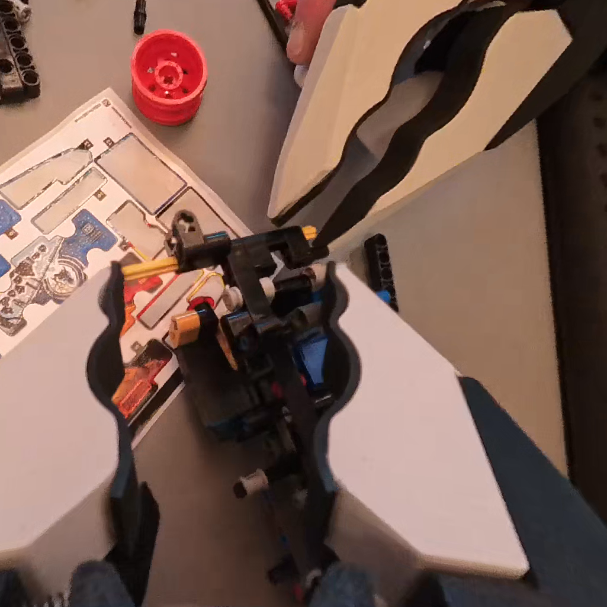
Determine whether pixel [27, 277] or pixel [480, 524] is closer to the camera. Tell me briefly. Comparing pixel [27, 277] with pixel [480, 524], the nearer to the camera is pixel [480, 524].
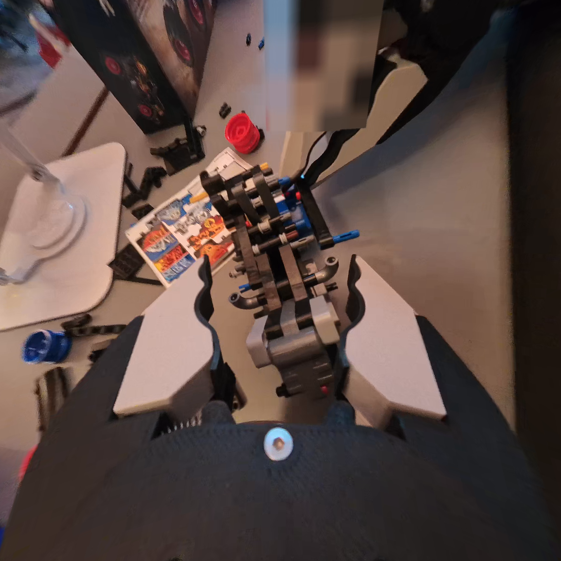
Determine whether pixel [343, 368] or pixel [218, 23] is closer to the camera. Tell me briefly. Comparing pixel [343, 368] with pixel [218, 23], the nearer to the camera is pixel [343, 368].
